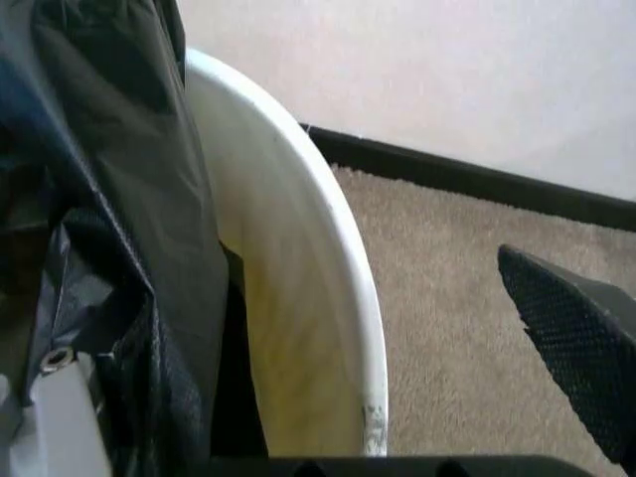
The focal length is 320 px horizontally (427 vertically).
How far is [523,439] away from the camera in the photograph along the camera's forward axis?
41.9 cm

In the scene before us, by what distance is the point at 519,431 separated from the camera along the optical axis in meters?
0.421

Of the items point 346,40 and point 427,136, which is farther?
point 427,136

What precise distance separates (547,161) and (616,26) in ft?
0.561

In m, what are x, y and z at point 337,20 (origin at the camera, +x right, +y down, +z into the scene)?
(0.026, -0.185, 0.359)

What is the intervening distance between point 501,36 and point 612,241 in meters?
0.429

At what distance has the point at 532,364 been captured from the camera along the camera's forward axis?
0.459 meters

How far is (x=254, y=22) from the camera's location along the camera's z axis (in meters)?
0.368

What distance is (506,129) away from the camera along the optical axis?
1.478 ft

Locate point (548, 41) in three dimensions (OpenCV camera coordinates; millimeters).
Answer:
(261, -167, 355)

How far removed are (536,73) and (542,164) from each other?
0.151 m

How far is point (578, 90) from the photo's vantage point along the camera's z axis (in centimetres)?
39.7

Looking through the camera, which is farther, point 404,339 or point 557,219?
point 557,219

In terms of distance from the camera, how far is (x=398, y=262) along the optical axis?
0.478 m

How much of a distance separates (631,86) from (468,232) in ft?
0.752

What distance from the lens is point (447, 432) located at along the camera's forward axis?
40.4 cm

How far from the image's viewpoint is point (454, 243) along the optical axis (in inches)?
19.99

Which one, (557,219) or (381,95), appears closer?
(381,95)

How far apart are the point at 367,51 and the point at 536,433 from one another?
0.433 m

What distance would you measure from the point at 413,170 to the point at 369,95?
5.37 inches

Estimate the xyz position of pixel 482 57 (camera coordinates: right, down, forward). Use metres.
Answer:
(0.198, -0.162, 0.375)
